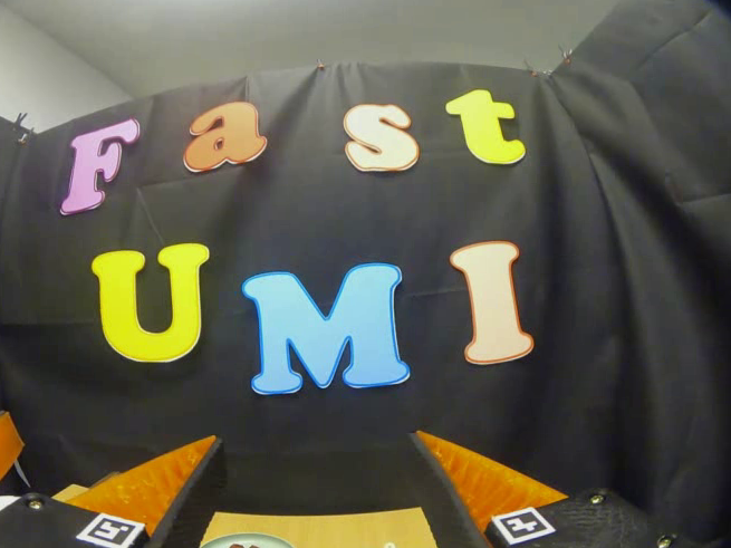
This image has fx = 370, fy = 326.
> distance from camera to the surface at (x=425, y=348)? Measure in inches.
roughly 29.9 in
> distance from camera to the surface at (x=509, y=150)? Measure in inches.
roughly 35.9 in
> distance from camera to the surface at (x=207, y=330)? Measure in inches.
roughly 28.1 in
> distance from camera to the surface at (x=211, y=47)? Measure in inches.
roughly 66.1 in
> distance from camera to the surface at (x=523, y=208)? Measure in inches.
roughly 33.7 in
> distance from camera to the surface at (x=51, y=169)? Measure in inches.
roughly 27.2 in
